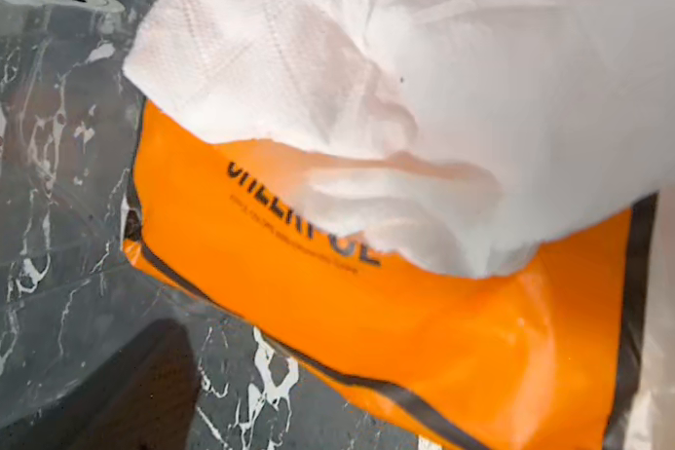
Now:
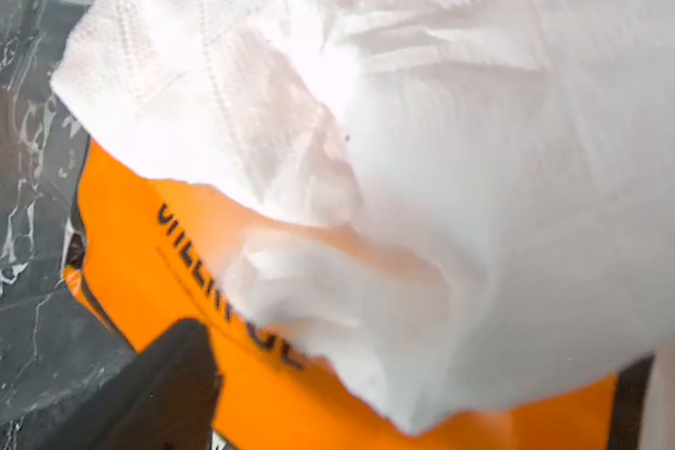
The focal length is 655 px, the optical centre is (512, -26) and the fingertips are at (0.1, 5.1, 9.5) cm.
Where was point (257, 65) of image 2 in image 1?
[315, 32]
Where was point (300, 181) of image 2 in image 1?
[359, 122]
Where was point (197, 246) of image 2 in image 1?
[270, 188]
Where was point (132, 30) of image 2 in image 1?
[197, 17]
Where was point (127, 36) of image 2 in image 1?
[192, 22]
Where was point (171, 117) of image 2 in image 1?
[240, 83]
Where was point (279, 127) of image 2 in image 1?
[336, 81]
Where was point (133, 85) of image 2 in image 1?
[201, 61]
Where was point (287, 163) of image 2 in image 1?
[346, 109]
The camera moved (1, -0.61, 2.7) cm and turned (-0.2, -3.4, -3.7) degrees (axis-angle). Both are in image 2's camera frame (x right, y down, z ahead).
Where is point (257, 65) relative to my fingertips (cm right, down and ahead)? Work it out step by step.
Match in image 1: (315, 32)
Lens distortion: small
With the camera's turn undone = (315, 32) rotated by (0.2, 3.4, 3.7) degrees = (354, 17)
Disparity in x = 354 − 257 = 97 px
Pixels from centre = 354 − 512 = -158 px
Depth = (focal length × move right − pixels from centre × move ahead) ÷ disparity = (655 × 1 − (-158) × 2.7) ÷ 97 = (655 − (-426.6)) ÷ 97 = 1081.6 ÷ 97 = 11.2 cm
Right of the camera = (x − centre x) × depth ÷ focal length = (257 − 512) × 11.2 ÷ 655 = -4.4 cm
Down from the camera = (y − centre y) × depth ÷ focal length = (65 − (-26)) × 11.2 ÷ 655 = 1.6 cm
From the fingertips = (right, down, depth) − fingertips = (-4.4, 1.6, 11.2) − (0.1, 5.1, 9.5) = (-4.5, -3.5, 1.7) cm
Between the fingers? no
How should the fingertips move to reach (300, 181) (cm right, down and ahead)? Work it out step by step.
Match in image 1: (359, 122)
Lens distortion: small
With the camera's turn undone = (359, 122) rotated by (0.2, 3.4, 3.7) degrees = (391, 109)
Disparity in x = 391 − 300 = 91 px
Pixels from centre = 391 − 512 = -121 px
Depth = (focal length × move right − pixels from centre × move ahead) ÷ disparity = (655 × 1 − (-121) × 2.7) ÷ 91 = (655 − (-326.7)) ÷ 91 = 981.7 ÷ 91 = 10.8 cm
Right of the camera ≈ -3.5 cm
Down from the camera ≈ 3.2 cm
From the fingertips = (right, down, depth) − fingertips = (-3.5, 3.2, 10.8) − (0.1, 5.1, 9.5) = (-3.6, -1.9, 1.3) cm
Between the fingers? no
